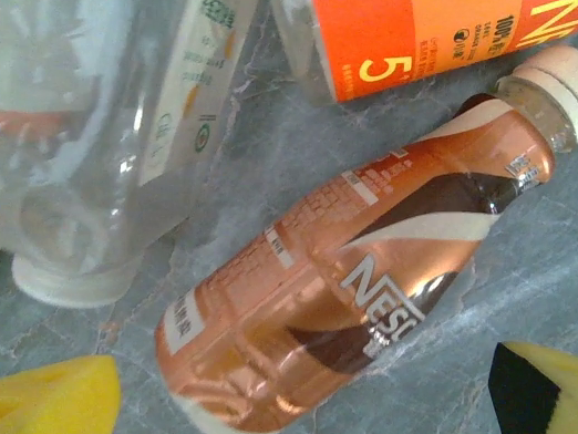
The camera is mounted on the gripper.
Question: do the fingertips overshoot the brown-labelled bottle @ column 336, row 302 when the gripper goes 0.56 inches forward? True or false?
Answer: false

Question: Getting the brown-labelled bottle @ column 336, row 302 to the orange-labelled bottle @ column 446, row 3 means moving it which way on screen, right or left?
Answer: right

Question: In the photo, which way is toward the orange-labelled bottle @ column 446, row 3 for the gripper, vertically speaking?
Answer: up

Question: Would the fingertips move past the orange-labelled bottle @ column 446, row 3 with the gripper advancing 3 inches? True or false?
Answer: true

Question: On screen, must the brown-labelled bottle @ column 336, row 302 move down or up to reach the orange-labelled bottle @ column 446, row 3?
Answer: up

